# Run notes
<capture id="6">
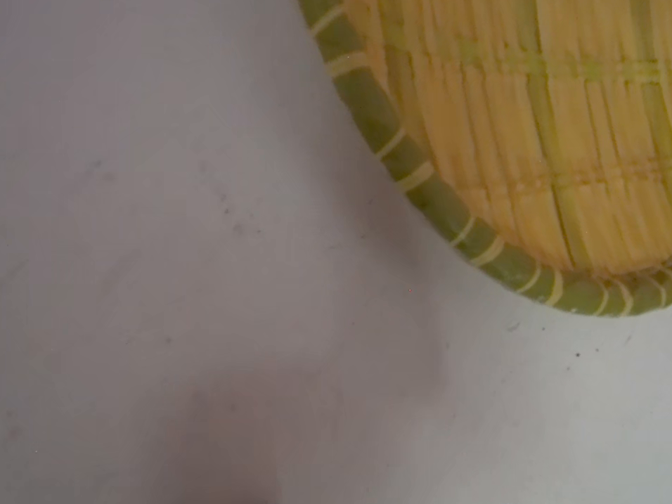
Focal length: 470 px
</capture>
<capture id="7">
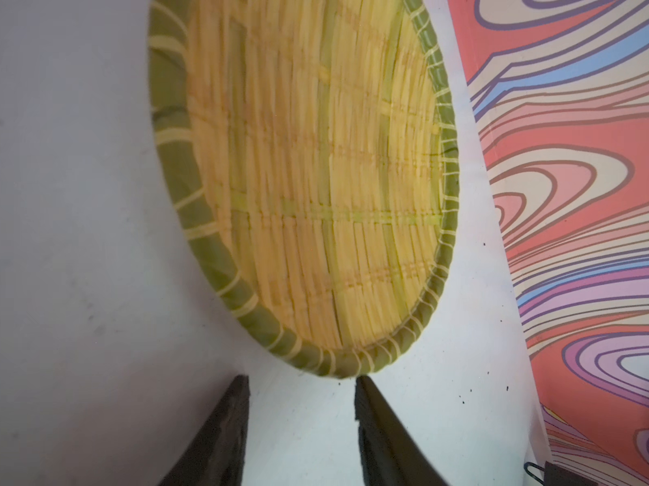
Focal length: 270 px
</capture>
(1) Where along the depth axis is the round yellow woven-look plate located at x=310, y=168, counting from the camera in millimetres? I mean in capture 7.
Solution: 107 mm
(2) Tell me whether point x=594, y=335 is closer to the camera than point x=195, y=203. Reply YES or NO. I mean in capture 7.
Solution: NO
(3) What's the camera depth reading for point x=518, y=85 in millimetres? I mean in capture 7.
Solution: 280 mm
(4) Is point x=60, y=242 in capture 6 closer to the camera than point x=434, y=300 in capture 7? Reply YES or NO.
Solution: YES
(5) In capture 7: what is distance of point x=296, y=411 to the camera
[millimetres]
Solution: 114 mm
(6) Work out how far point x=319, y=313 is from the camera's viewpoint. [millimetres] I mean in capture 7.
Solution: 101 mm
